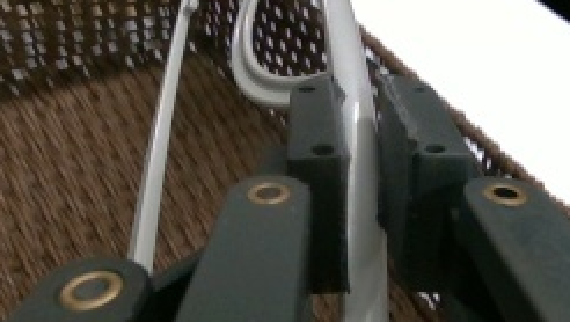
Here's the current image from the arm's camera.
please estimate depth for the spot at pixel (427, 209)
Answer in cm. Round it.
9 cm
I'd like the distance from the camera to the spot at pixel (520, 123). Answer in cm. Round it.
47 cm
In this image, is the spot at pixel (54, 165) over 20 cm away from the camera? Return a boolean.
true
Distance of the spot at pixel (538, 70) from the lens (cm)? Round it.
56 cm
